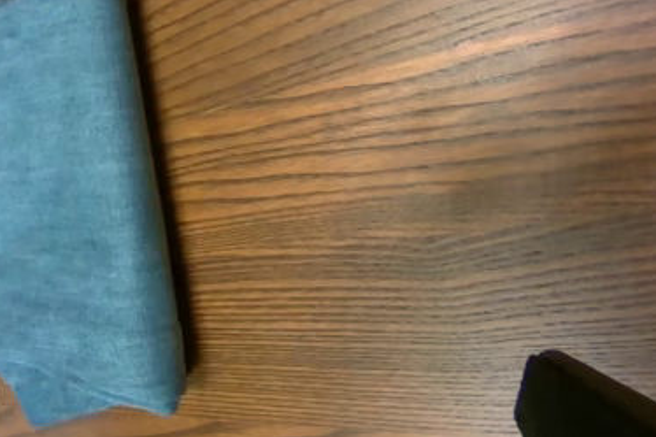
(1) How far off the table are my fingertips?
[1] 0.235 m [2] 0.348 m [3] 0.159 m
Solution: 3
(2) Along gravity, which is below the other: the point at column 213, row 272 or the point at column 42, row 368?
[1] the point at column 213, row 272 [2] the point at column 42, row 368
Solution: 1
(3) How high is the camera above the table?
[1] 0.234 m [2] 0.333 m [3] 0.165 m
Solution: 1
